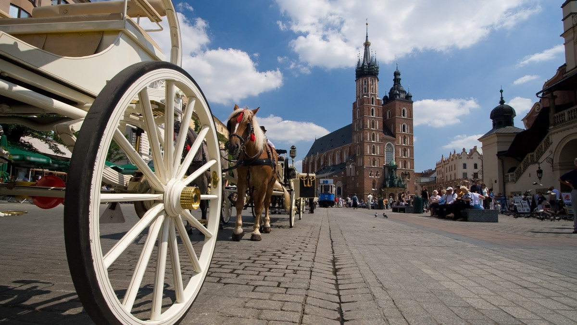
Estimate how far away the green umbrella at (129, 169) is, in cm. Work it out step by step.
Edge pixels: (120, 167), (137, 167)
True size ~ 21.2 cm
Apparent size = 137 - 120 = 17 px
Focal length ~ 340 px
Distance from the camera = focal length * true size / apparent size = 340 * 21.2 / 17 = 424.0 cm
